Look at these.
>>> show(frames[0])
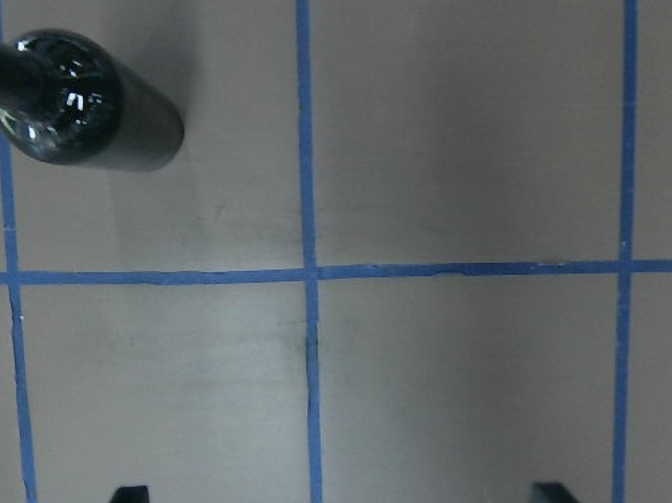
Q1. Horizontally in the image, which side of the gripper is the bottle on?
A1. left

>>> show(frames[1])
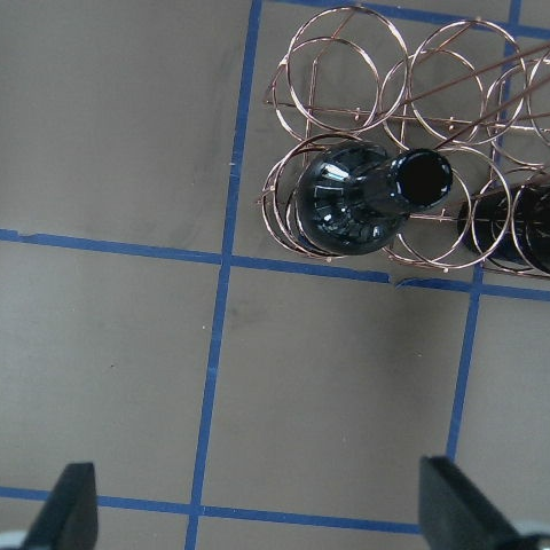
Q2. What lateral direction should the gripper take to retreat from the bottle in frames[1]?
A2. left

